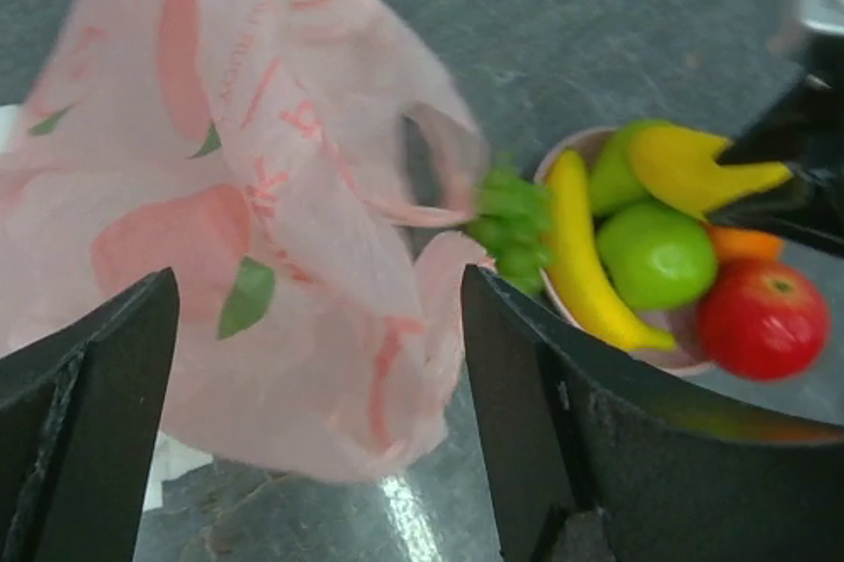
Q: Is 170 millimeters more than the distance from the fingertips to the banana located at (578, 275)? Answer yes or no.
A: no
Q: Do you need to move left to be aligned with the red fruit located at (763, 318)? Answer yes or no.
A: no
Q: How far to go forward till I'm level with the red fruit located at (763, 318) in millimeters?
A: 136
